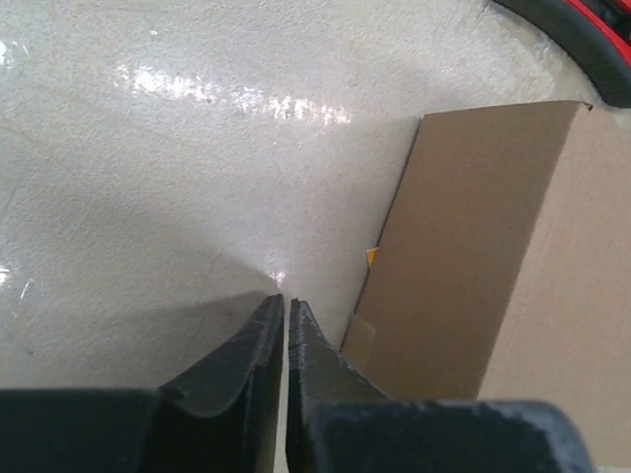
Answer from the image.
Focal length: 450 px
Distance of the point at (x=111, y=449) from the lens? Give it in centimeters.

3.1 centimeters

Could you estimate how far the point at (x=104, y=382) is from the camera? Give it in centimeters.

13.5 centimeters

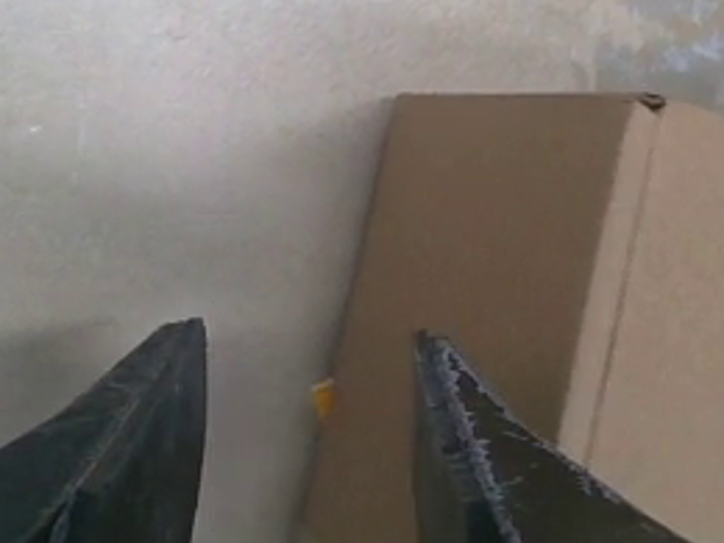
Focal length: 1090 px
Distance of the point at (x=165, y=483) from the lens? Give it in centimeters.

12.5 centimeters

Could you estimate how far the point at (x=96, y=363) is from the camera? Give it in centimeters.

17.8 centimeters

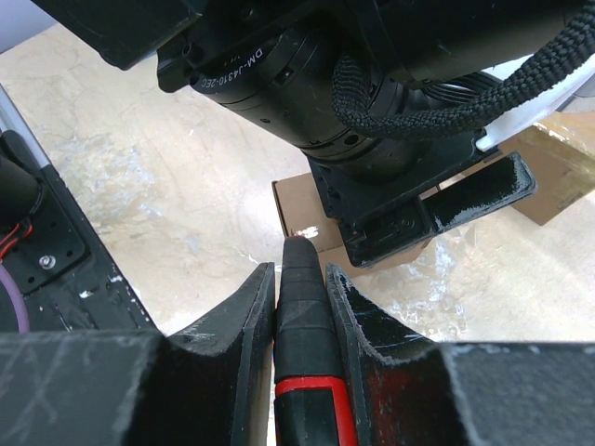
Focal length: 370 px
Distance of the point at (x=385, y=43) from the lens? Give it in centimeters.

9.0 centimeters

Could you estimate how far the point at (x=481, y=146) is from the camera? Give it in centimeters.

16.3 centimeters

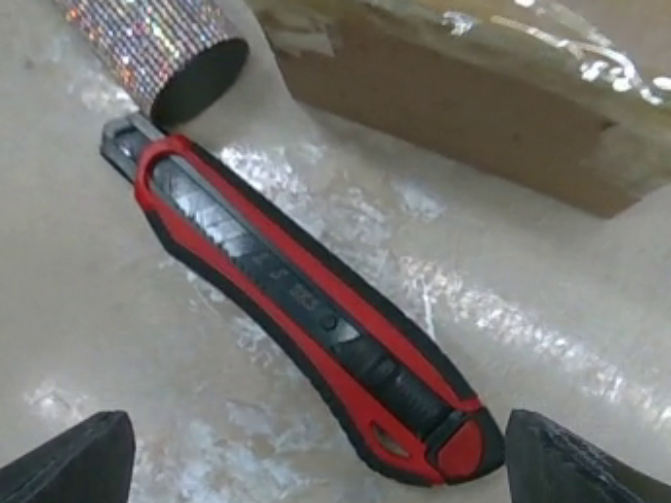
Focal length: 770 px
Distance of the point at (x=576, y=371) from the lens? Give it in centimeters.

23.9 centimeters

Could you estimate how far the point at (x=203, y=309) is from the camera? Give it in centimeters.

25.1 centimeters

